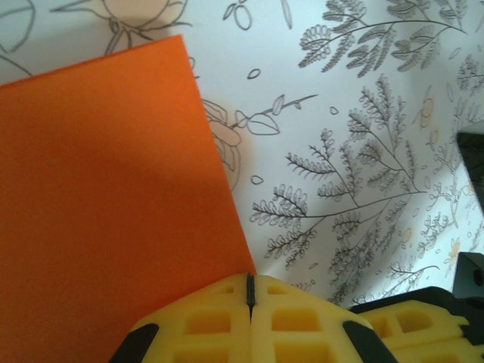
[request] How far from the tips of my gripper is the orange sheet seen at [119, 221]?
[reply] 4.9 centimeters.
